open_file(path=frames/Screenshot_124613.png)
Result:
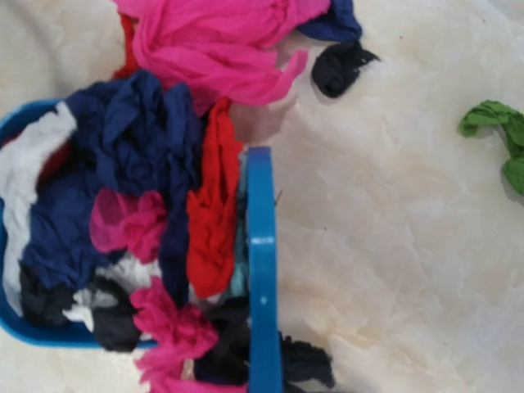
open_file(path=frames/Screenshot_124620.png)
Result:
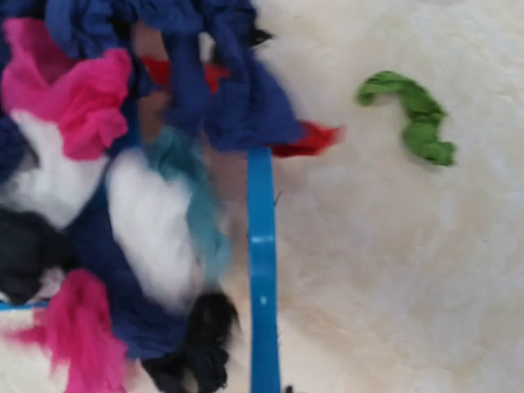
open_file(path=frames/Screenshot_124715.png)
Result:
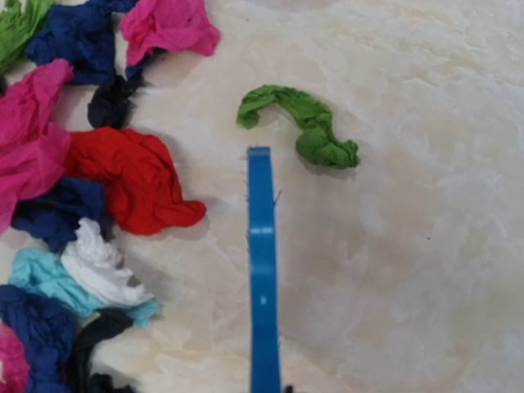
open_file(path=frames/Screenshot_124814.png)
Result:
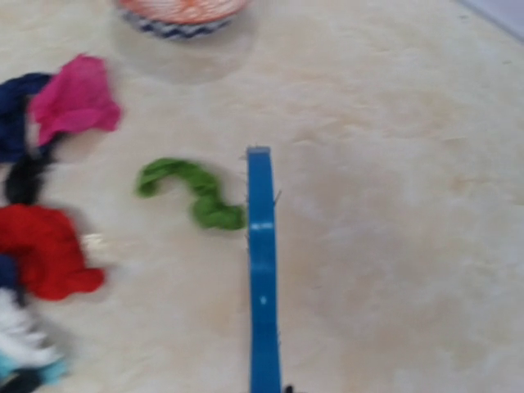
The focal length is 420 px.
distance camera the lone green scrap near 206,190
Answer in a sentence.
Looking through the camera, the lone green scrap near 206,190 is about 10.2 in away.
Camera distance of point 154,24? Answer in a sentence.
The distance from the camera to point 154,24 is 10.2 in.
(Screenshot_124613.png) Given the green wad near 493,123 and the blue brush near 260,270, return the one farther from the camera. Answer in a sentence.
Of the two, the green wad near 493,123 and the blue brush near 260,270, the farther is the green wad.
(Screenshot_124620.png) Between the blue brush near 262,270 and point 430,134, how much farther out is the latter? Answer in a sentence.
With the blue brush near 262,270 set to zero depth, point 430,134 sits at 5.0 in.
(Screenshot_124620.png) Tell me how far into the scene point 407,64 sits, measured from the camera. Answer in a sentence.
The depth of point 407,64 is 10.3 in.
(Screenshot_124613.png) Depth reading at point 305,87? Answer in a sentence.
The depth of point 305,87 is 8.7 in.
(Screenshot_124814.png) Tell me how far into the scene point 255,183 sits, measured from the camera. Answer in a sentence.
Looking through the camera, point 255,183 is about 5.4 in away.
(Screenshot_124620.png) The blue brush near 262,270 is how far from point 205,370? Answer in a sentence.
A straight line from point 205,370 to the blue brush near 262,270 would be 4.8 in long.
